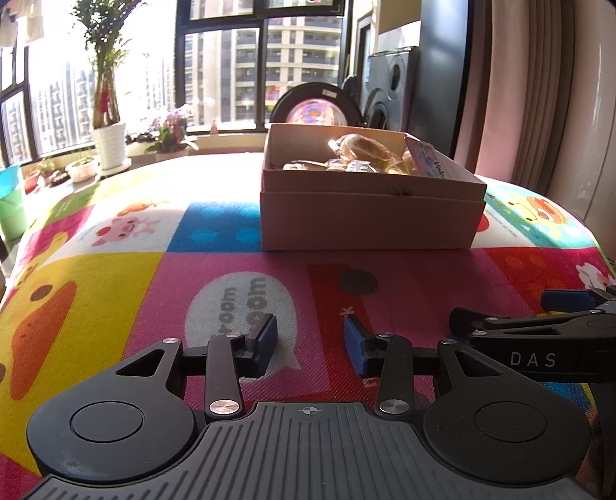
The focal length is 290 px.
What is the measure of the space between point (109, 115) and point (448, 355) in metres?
2.446

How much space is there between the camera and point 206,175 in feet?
1.179

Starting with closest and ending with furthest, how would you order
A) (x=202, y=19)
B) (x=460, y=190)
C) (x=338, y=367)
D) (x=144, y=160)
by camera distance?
(x=338, y=367)
(x=460, y=190)
(x=202, y=19)
(x=144, y=160)

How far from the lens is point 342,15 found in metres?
1.459

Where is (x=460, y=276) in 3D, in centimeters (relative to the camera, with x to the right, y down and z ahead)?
(12.3, 1.6, 20.9)

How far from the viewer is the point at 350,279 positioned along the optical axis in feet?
0.653

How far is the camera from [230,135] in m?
2.123

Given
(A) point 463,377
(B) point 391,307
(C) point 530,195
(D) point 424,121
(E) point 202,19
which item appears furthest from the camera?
(E) point 202,19

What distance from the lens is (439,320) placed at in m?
0.170

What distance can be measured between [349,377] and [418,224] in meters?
0.146

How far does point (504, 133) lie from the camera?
51.5cm

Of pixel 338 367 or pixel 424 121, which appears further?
pixel 424 121

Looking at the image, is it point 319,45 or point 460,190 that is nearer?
point 460,190

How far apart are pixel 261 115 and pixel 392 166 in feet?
7.201

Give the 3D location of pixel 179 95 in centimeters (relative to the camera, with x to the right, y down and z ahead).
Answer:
(-106.1, -132.7, 194.0)

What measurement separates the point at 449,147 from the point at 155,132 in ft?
7.224

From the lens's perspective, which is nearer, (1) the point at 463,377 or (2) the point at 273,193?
(1) the point at 463,377

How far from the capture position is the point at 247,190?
1.029 ft

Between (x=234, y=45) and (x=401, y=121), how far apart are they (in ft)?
5.694

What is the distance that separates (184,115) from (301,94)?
0.931 m

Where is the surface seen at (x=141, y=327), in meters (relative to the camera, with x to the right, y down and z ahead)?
(-0.096, 0.041, 0.143)

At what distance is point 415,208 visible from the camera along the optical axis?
0.715 feet

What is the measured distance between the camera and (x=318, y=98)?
4.376 ft
